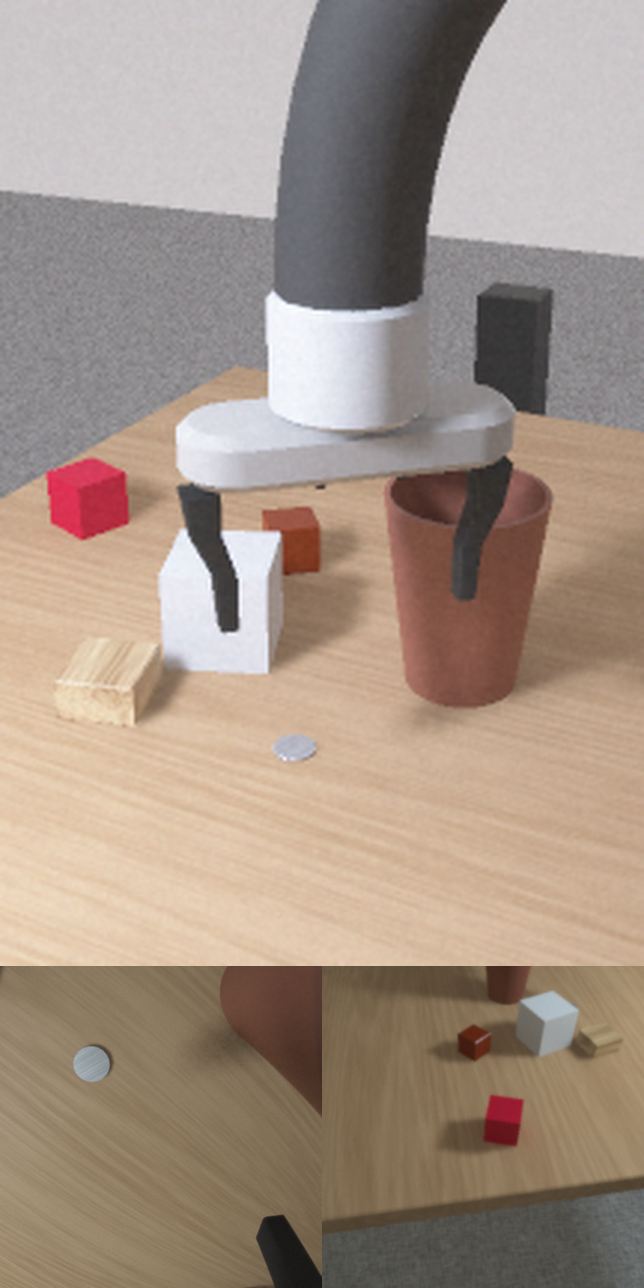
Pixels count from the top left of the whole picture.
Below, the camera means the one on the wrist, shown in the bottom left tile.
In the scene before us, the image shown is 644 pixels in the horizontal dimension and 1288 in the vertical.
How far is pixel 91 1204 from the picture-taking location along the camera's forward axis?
19.5 centimetres

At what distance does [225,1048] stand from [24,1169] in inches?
6.14

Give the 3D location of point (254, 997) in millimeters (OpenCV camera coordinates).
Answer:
(30, -40, 77)

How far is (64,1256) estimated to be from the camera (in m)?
0.22

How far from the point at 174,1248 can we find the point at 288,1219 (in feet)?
0.34

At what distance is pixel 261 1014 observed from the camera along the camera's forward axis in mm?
74

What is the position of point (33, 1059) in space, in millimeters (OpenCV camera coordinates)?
(-74, -40, 145)

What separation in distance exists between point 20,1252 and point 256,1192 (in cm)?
21.7

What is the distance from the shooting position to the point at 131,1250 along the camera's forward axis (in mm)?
220

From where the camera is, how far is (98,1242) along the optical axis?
0.21 m

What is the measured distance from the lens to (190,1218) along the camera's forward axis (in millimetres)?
207

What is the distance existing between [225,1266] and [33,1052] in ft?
0.81

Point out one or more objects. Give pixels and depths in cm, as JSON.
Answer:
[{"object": "coin", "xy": [91, 1063], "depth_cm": 14.8}]

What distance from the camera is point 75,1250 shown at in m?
0.22

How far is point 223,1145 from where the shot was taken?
7.05 inches
